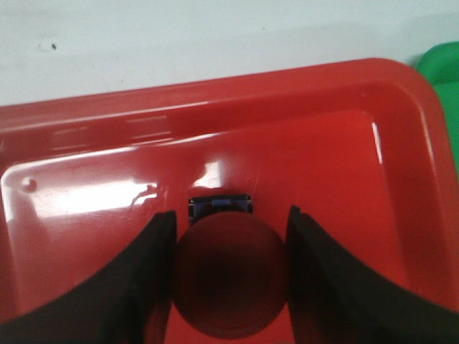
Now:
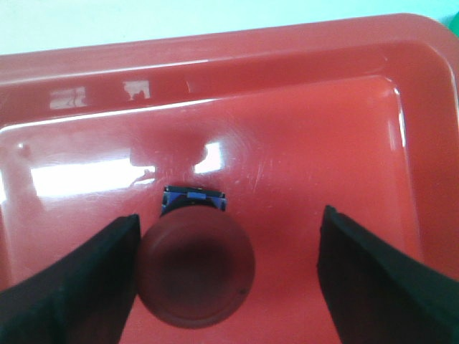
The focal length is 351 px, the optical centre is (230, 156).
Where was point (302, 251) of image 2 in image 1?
hidden
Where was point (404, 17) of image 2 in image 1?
[374, 59]
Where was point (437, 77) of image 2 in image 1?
[407, 112]
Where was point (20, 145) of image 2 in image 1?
[26, 182]
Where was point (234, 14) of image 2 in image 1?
[222, 57]
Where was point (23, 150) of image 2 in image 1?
[29, 185]
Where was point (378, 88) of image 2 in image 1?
[358, 119]
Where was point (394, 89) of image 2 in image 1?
[371, 119]
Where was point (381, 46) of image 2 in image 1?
[354, 85]
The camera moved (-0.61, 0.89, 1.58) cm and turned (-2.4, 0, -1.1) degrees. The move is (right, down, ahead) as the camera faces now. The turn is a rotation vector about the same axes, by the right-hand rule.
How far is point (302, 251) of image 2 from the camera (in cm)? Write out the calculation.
Same point in image 1: hidden, so can't triangulate
Estimated depth ≈ 19.5 cm
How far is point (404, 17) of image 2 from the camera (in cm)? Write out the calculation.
Same point in image 1: (374, 59)
Lens distortion: small
With the camera's turn undone = (374, 59) rotated by (2.4, 0, 1.1) degrees = (378, 46)
Parallax in y = 46 − 17 = 29 px
Pixels from centre = 46 − 156 = -110 px
Depth = (focal length × move down − pixels from centre × move ahead) ÷ parallax = (351 × 0.89 − (-110) × 1.58) ÷ 29 = (312.39 − (-173.8)) ÷ 29 = 486.19 ÷ 29 = 16.8 cm
